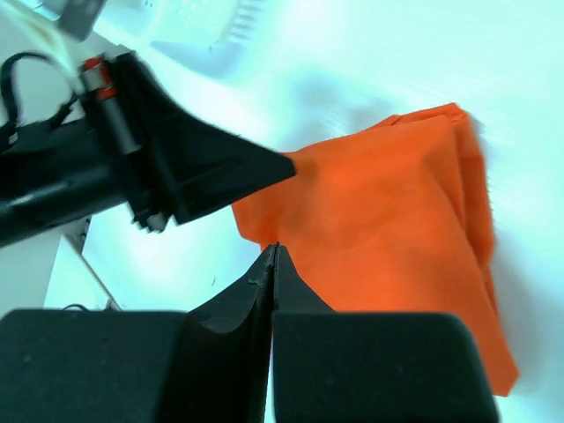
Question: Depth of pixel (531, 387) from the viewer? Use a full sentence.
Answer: Seen from the camera, pixel (531, 387) lies at a depth of 24.1 cm.

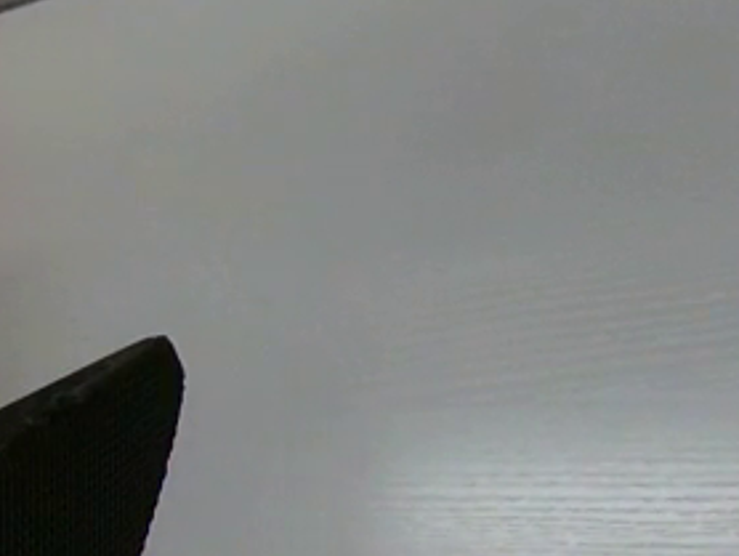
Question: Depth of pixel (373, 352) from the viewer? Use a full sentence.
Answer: Seen from the camera, pixel (373, 352) lies at a depth of 49.4 cm.

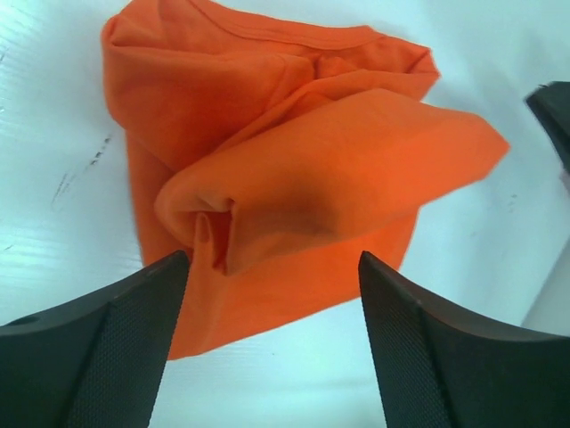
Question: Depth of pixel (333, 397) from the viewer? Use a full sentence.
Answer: Seen from the camera, pixel (333, 397) lies at a depth of 40.0 cm.

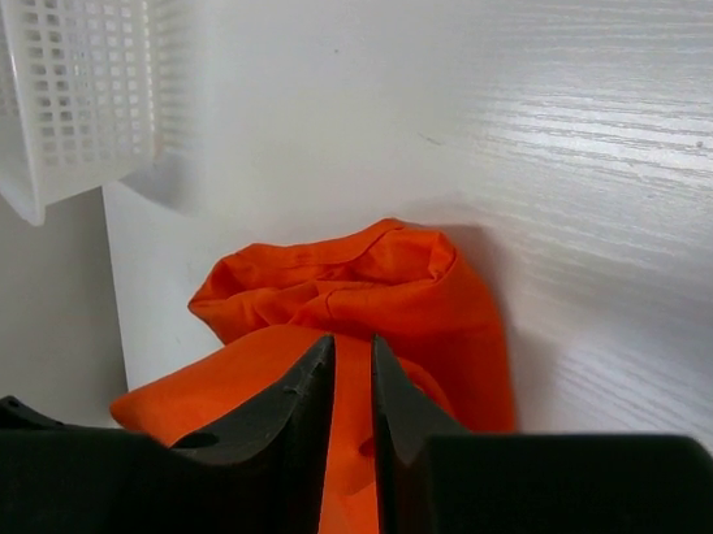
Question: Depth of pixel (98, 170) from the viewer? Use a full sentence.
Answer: Seen from the camera, pixel (98, 170) lies at a depth of 41.5 cm.

